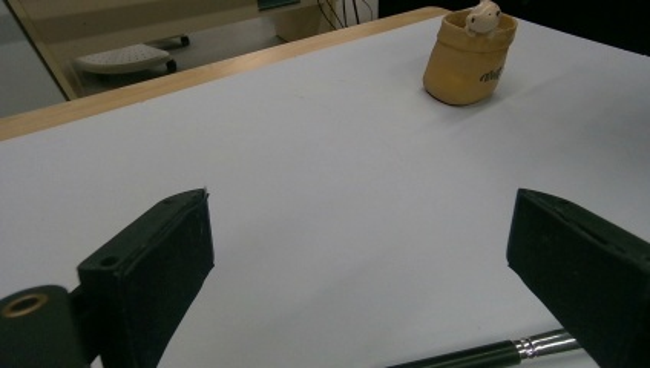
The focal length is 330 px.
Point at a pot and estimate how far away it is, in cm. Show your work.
Location: (468, 59)
Opposite edges: (436, 40), (504, 65)
Size in pixels = √((504 − 436)² + (65 − 40)²) = 72 px
Actual size ≈ 7.4 cm
Depth = focal length × actual size ÷ size in pixels = 330 × 7.4 ÷ 72 = 33.9 cm
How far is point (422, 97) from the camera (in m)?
0.376
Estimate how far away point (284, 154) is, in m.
0.305
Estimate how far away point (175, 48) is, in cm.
195.7
